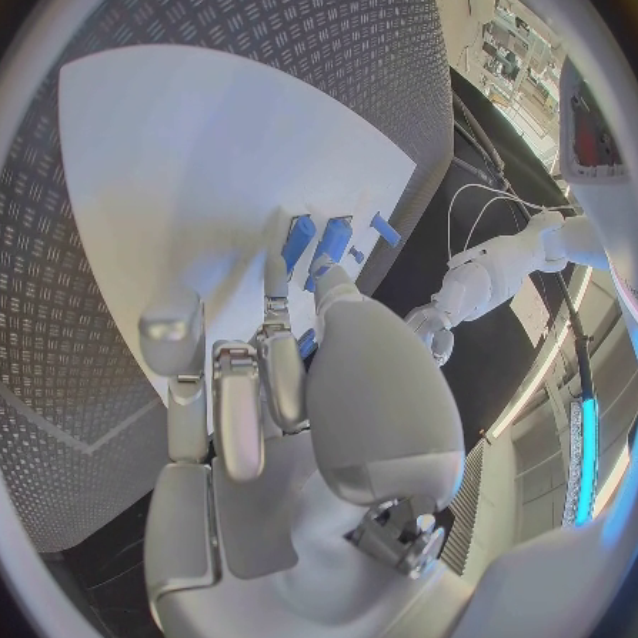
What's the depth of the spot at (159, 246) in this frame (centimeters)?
7.2 cm from the camera.
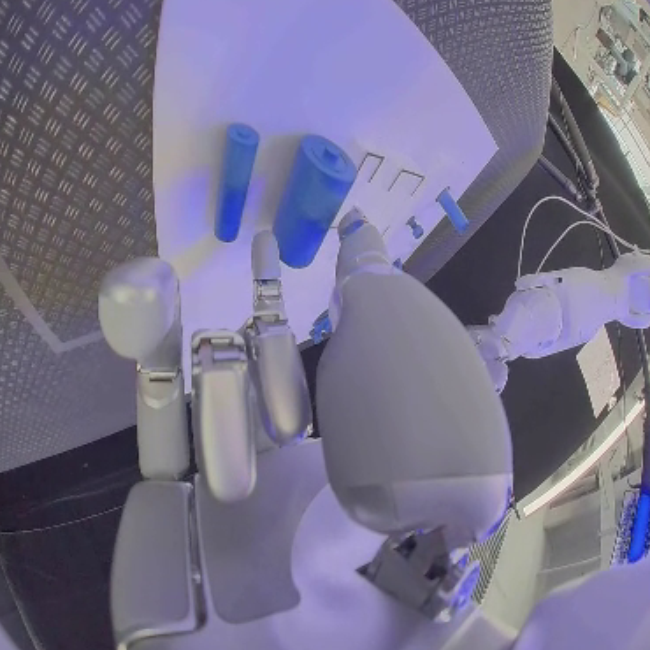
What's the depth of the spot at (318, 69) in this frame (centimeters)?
8.4 cm from the camera.
